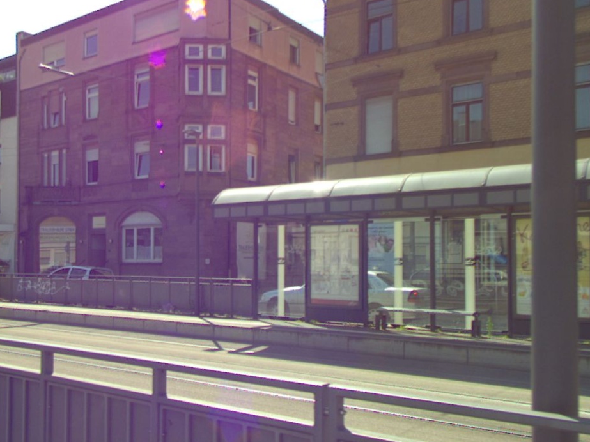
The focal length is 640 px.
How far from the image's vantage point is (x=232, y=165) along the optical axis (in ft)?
99.7

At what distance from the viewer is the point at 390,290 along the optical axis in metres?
16.0

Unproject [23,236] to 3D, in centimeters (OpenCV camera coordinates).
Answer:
(-1425, 74, 3175)

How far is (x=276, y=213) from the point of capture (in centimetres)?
1318

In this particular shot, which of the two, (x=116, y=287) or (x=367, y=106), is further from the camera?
(x=367, y=106)

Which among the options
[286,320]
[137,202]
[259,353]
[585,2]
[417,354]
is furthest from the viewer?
[137,202]

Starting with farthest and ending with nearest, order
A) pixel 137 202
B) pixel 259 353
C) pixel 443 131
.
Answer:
pixel 137 202
pixel 443 131
pixel 259 353

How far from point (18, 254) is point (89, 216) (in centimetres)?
647

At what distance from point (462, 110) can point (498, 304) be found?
22.2 ft

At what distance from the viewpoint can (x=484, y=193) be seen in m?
11.3

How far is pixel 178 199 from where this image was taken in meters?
28.8

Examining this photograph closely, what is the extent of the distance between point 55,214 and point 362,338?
25.0m

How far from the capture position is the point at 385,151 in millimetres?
24715

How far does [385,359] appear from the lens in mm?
11171

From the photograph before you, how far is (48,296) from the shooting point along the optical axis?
19233 mm

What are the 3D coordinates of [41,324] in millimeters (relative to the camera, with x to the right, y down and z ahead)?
(-6589, 2634, 15719)

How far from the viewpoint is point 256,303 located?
50.5 ft

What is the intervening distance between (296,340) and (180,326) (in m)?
2.83

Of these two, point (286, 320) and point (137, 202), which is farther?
point (137, 202)

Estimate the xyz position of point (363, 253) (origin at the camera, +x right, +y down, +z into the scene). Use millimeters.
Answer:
(1376, 680, 14061)

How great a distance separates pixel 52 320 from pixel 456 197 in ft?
33.8

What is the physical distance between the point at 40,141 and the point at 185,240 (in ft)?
40.0

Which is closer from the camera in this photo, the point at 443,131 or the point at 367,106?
the point at 443,131
